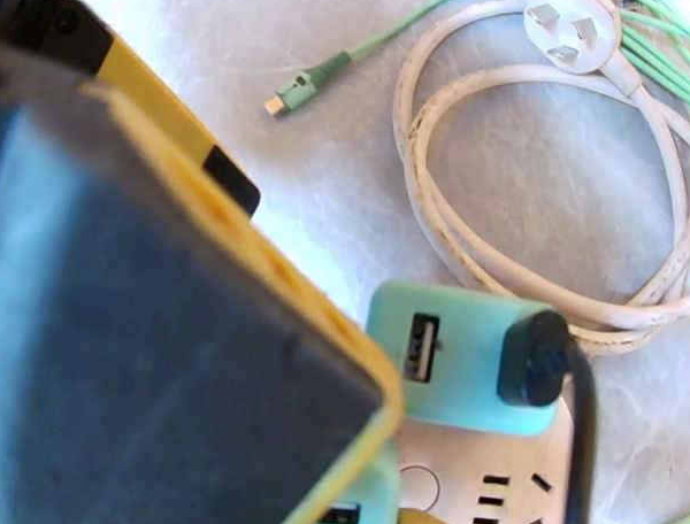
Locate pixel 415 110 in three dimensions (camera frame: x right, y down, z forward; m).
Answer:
(0.027, -0.057, 0.175)

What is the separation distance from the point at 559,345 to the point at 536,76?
13.1 cm

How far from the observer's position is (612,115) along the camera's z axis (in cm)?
15.8

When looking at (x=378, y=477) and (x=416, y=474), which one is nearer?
(x=378, y=477)

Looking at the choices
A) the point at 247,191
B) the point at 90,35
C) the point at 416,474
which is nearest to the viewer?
the point at 90,35

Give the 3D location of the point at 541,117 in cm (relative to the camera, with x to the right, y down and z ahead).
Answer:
(7.4, -5.4, 16.4)

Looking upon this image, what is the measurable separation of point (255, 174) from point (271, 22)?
0.073 m

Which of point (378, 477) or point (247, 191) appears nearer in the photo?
point (378, 477)

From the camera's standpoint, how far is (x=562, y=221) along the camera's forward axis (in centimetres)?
15.7

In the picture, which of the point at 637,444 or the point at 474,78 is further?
the point at 474,78

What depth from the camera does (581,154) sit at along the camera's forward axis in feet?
0.521

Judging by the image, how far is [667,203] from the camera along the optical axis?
14.9cm

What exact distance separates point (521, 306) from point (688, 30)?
181 millimetres

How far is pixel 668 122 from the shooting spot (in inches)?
5.88

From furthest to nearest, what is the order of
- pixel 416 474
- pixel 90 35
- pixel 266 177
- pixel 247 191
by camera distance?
pixel 266 177
pixel 416 474
pixel 247 191
pixel 90 35

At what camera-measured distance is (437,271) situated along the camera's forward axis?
164 mm

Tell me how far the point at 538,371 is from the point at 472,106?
0.122 meters

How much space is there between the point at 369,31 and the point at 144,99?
11.2cm

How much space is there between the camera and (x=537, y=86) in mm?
166

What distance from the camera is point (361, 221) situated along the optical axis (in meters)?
0.173

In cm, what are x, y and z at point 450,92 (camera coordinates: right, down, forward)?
(4.0, -6.3, 17.0)

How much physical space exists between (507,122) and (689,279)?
3.60 inches

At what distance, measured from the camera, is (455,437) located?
0.155 m
